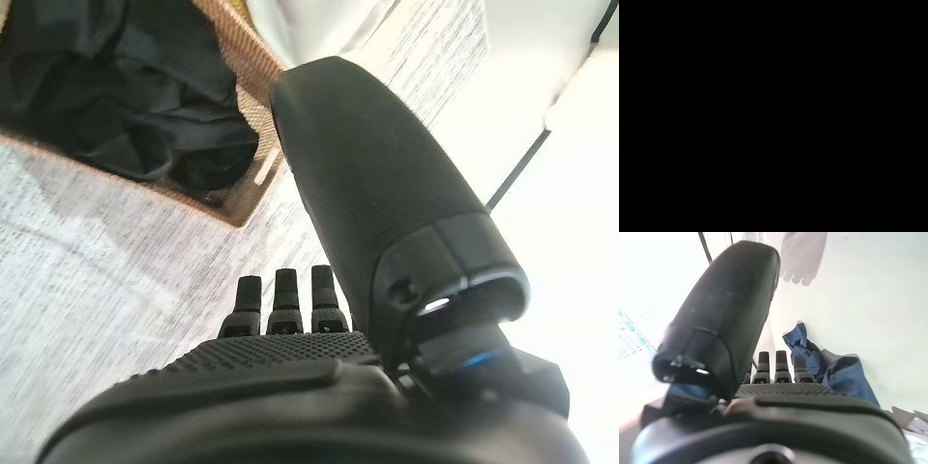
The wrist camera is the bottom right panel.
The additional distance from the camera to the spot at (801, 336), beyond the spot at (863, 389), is 98 mm.
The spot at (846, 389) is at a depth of 389 mm.
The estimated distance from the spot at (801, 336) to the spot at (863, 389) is 217 mm.
